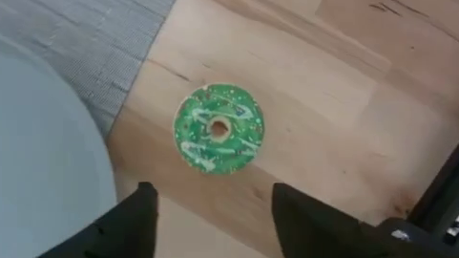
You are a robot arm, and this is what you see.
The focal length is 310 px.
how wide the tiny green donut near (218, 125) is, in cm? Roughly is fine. 5 cm.
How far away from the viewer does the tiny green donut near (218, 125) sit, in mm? 162 mm.
